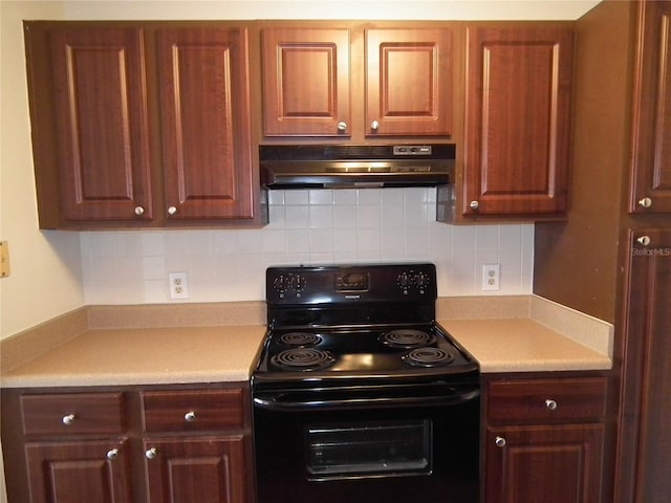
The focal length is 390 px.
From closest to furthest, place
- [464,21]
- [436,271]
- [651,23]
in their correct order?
1. [651,23]
2. [464,21]
3. [436,271]

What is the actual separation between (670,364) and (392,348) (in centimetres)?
95

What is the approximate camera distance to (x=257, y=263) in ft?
6.03

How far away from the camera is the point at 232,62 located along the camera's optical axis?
4.82ft

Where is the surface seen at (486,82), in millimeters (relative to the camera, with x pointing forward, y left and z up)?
(1487, -580, 648)

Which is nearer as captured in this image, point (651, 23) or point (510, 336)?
point (651, 23)

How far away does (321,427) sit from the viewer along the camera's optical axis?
132cm

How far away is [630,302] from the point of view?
51.6 inches

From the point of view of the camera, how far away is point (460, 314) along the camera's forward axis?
1871 millimetres

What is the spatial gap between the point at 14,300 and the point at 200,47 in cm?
114

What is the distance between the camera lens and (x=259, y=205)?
154 centimetres

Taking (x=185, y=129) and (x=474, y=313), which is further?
(x=474, y=313)

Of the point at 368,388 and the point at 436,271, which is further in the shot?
the point at 436,271

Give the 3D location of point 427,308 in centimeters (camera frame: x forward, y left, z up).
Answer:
(182, -43, -27)

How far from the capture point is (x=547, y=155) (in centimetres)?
153

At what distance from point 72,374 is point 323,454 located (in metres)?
0.88

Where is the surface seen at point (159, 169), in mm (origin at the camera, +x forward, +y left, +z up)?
(1510, 682, 320)

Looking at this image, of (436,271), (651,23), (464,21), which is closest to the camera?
(651,23)

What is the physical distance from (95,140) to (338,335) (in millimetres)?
1245

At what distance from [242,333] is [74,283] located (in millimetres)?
791

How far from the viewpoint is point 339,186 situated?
5.15 ft

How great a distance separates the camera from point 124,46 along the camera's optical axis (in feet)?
4.76

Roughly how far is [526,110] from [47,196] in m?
1.88
